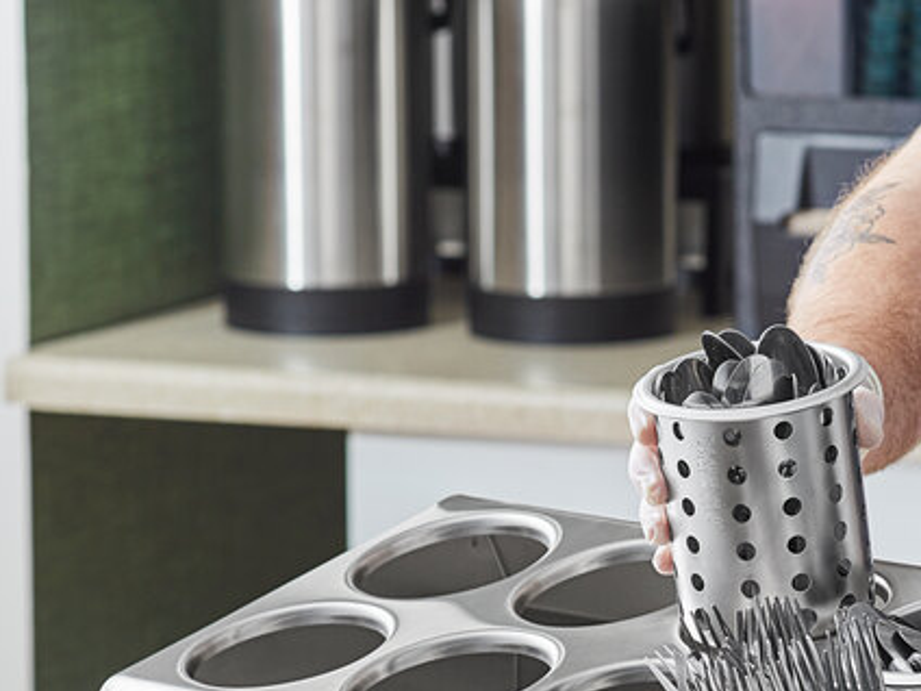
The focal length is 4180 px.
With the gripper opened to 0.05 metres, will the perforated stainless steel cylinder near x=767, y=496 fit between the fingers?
no
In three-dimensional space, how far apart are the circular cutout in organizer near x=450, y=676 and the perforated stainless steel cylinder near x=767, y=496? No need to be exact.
0.3 metres
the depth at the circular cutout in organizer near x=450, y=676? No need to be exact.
2.3 metres
